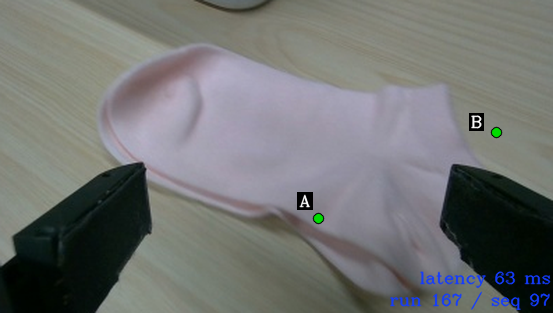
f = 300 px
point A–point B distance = 10.3 centimeters
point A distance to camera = 14.2 centimeters
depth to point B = 15.7 centimeters
